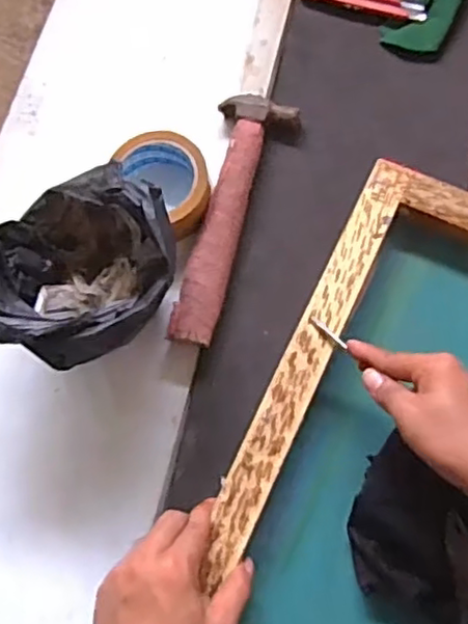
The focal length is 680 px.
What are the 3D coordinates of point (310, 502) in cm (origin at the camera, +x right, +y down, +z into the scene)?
(6.5, 15.6, 59.3)

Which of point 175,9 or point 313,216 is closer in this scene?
point 313,216

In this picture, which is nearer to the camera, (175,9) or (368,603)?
(368,603)

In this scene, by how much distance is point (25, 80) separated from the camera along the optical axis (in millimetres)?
731

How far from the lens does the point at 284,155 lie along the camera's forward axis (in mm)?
662

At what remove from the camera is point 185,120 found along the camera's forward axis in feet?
2.300

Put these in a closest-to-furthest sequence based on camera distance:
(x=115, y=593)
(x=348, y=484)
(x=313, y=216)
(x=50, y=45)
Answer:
(x=115, y=593), (x=348, y=484), (x=313, y=216), (x=50, y=45)

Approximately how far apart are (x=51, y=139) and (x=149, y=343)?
9.90 inches

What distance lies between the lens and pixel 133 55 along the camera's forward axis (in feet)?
2.378

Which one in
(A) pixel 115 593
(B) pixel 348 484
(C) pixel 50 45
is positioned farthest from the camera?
(C) pixel 50 45

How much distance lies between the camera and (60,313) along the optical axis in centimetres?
58.7

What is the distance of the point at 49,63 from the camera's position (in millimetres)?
730

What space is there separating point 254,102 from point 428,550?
1.427 feet

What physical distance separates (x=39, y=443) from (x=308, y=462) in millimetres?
241

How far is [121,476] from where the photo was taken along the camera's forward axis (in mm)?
629

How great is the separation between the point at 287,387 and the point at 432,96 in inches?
13.33

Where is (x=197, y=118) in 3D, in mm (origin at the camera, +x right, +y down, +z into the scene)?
(-38, -204, 700)

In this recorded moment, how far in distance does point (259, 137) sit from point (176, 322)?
20.1cm

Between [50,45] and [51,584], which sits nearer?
[51,584]

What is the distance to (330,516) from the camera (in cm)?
59.0

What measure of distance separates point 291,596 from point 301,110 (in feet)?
1.482

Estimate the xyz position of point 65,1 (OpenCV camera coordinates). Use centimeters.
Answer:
(-19.3, -35.5, 74.8)

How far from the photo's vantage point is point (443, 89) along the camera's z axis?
0.676 metres
